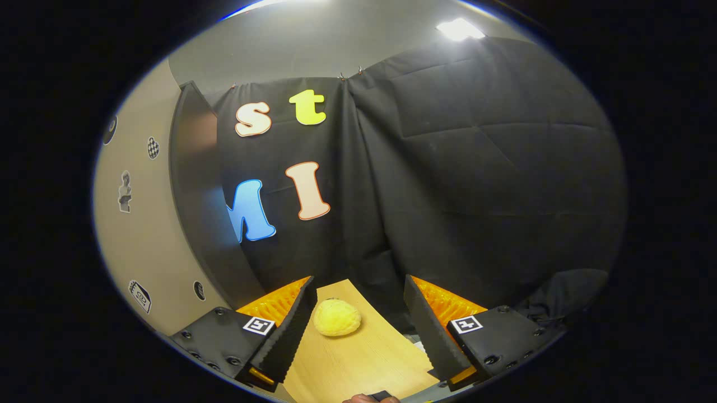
The z-distance from the camera to the point at [434, 144] is 59.4 cm.
The z-distance from the camera to the point at [362, 294] is 94.2 cm.
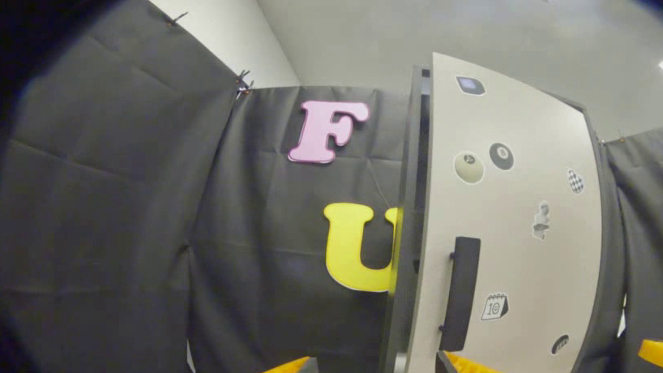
The z-distance from the camera to the black vertical handle at [459, 293] is 26.7 cm.
The z-distance from the camera to the point at [253, 269] is 86.8 cm.
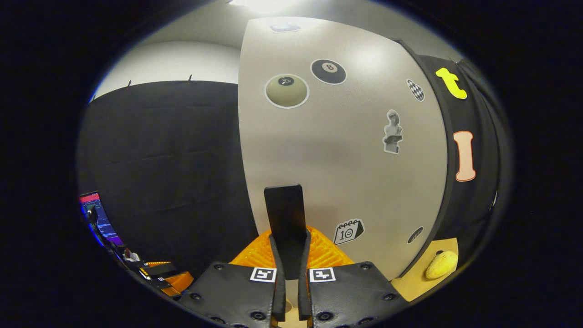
The z-distance from the camera to the calendar sticker at [348, 231] is 15.6 cm.
The z-distance from the camera to the point at [177, 228] is 71.6 cm.
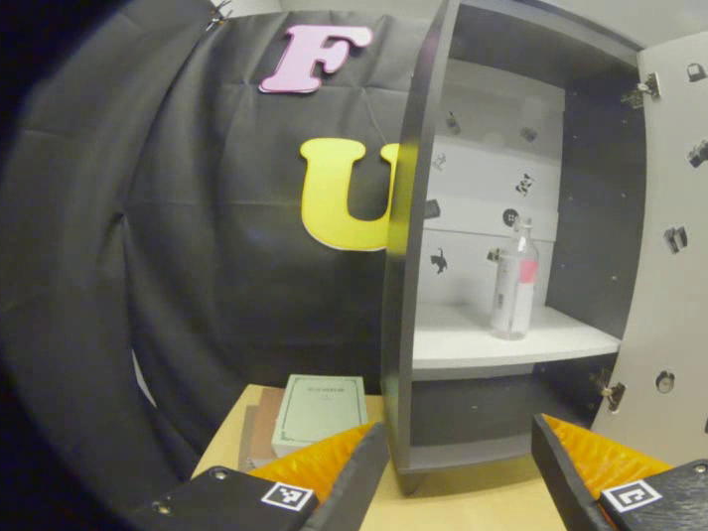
The z-distance from the camera to the point at [428, 464] is 39.3 cm.
The z-distance from the camera to the point at [342, 75] is 80.6 cm.
